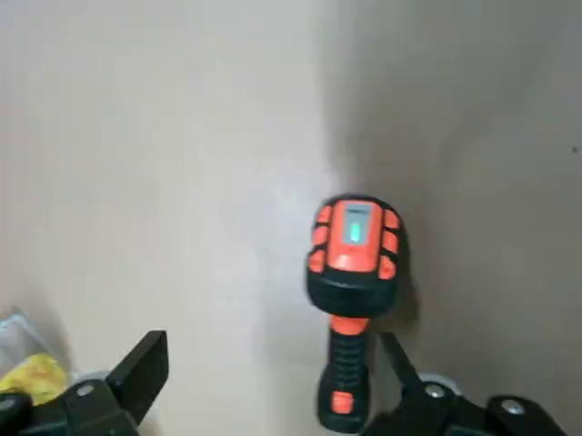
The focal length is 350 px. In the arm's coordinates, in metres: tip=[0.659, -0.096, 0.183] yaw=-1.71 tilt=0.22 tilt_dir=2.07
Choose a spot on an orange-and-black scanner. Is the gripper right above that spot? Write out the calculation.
Orange-and-black scanner: at (358, 233)
Spot straight below the gripper: (311, 253)
Error right in the picture ≈ 0.034 m
Error up in the picture ≈ 0.016 m
Picture right, in the arm's axes = (cos(yaw), sin(yaw)) = (cos(-1.71), sin(-1.71)) = (-0.139, -0.990)
Picture up, in the arm's axes = (-sin(yaw), cos(yaw)) = (0.990, -0.139)
Move = error right * picture right + error up * picture up = 0.034 * (-0.139, -0.990) + 0.016 * (0.990, -0.139) = (0.011, -0.036) m
Target = tip + move = (0.659, -0.096) + (0.011, -0.036) = (0.670, -0.132) m
Distance to move = sqrt(0.011^2 + (-0.036)^2) = 0.038 m
Lined up (within 0.02 m)? 0.038 >= 0.02, so no
